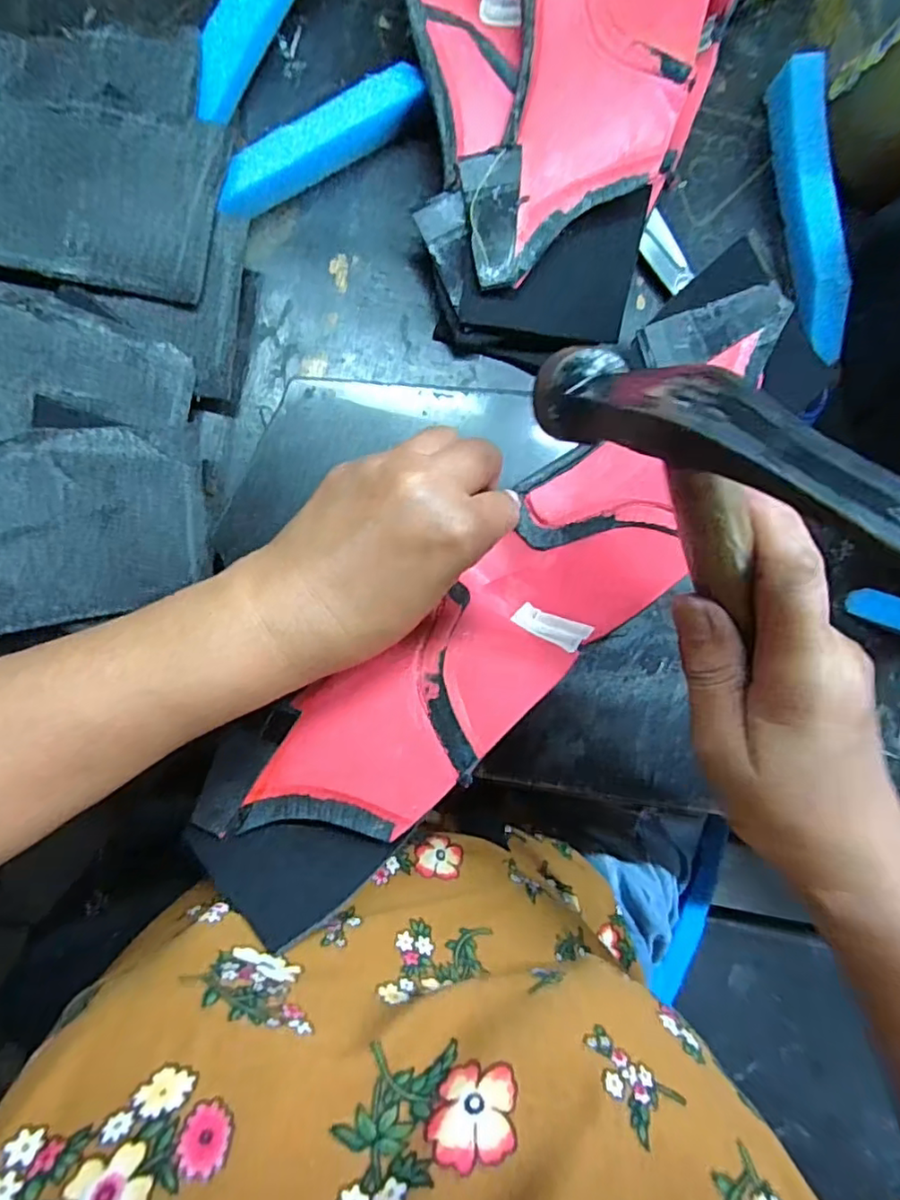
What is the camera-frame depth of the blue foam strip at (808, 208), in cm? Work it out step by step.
Edge pixels: (794, 54), (828, 366)
Real size across the view ≈ 18.4 cm
Size in the image = √((828 − 794)² + (366 − 54)²) = 314 px
Focal length ≈ 590 px
Depth = focal length × real size / size in the image = 590 × 18.4 / 314 = 34.6 cm
